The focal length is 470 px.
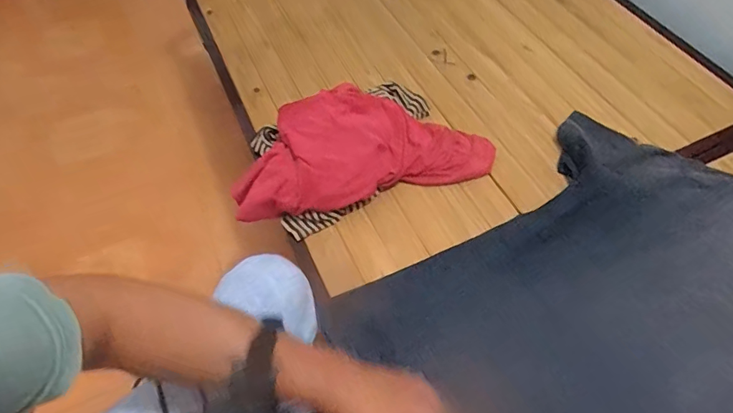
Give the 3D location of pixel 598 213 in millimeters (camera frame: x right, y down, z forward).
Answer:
(317, 9, 647)

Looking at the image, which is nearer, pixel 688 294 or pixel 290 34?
pixel 688 294

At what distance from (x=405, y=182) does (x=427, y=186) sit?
0.034 metres

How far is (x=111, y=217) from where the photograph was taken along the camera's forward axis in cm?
147.4

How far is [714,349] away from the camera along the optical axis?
545 millimetres

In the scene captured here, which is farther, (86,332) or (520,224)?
(520,224)

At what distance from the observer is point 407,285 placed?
2.044ft

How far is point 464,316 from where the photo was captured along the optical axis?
58.3 centimetres

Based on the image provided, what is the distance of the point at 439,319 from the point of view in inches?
22.97

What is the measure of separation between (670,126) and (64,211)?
5.810 feet

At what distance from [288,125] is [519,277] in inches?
15.69

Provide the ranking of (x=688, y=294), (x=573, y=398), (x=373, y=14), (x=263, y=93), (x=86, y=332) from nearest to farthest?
(x=86, y=332) → (x=573, y=398) → (x=688, y=294) → (x=263, y=93) → (x=373, y=14)

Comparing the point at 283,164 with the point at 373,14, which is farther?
the point at 373,14

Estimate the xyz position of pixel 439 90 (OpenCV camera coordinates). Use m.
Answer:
(0.139, -0.221, 0.898)

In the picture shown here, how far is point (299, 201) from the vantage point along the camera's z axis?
2.194 feet

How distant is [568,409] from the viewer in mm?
526

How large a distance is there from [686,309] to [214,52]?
3.692ft

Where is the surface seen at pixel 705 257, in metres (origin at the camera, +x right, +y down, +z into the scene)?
(0.441, 0.066, 0.615)

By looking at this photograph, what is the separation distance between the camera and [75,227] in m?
1.519

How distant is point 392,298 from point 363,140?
24.1 cm

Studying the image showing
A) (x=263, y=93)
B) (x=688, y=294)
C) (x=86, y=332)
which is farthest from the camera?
(x=263, y=93)

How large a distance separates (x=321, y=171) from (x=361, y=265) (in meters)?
0.143

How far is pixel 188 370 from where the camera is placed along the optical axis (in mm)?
393
